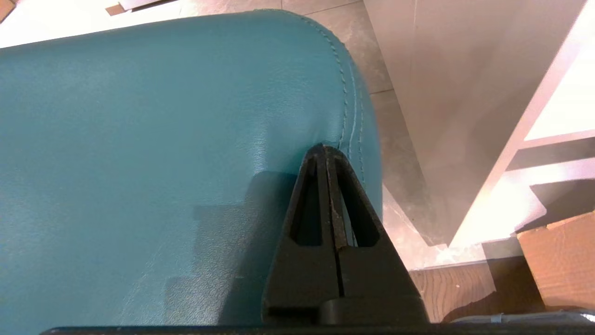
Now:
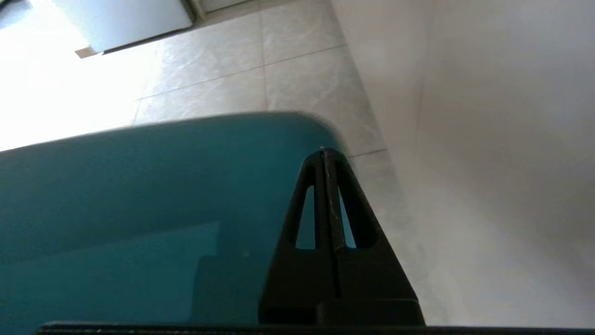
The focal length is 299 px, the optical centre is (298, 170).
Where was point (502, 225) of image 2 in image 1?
[476, 84]
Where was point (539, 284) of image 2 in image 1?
[497, 109]
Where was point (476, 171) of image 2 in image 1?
[460, 51]
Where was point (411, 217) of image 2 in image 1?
[413, 142]
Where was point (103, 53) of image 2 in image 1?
[132, 10]
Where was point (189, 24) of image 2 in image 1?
out of view
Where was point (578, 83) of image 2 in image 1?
out of view
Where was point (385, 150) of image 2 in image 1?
[391, 90]
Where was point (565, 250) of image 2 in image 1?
[509, 65]
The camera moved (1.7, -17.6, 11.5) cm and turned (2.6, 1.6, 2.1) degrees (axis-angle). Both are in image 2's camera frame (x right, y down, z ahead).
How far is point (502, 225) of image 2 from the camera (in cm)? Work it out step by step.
Same point in image 1: (476, 84)
Lens distortion: small
With the camera's turn undone = (476, 84) rotated by (-2.6, -1.6, -2.1) degrees = (460, 94)
Disparity in y = 94 − 225 = -131 px
Pixels from centre = 94 − 170 = -76 px
Depth = (focal length × move down − pixels from centre × move ahead) ÷ disparity = (299 × (-17.6) − (-76) × 11.5) ÷ (-131) = (-5262.4 − (-874)) ÷ (-131) = -4388.4 ÷ (-131) = 33.5 cm
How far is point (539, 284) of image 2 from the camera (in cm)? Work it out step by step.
Same point in image 1: (497, 109)
Lens distortion: small
With the camera's turn undone = (497, 109) rotated by (-2.6, -1.6, -2.1) degrees = (481, 117)
Disparity in y = 117 − 284 = -167 px
Pixels from centre = 117 − 170 = -53 px
Depth = (focal length × move down − pixels from centre × move ahead) ÷ disparity = (299 × (-17.6) − (-53) × 11.5) ÷ (-167) = (-5262.4 − (-609.5)) ÷ (-167) = -4652.9 ÷ (-167) = 27.9 cm
